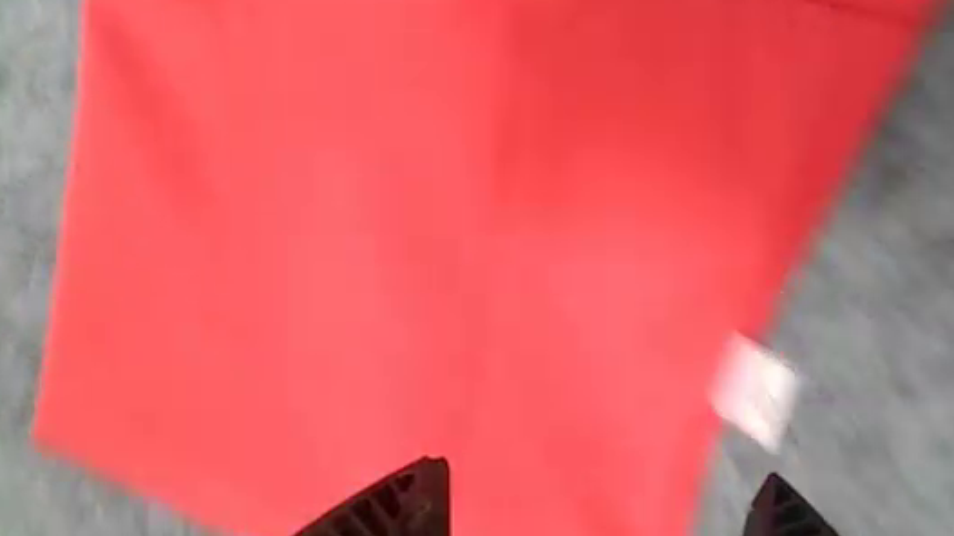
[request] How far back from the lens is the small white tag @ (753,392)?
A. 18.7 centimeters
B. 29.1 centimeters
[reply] A
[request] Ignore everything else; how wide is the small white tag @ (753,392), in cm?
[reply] 1.9 centimeters
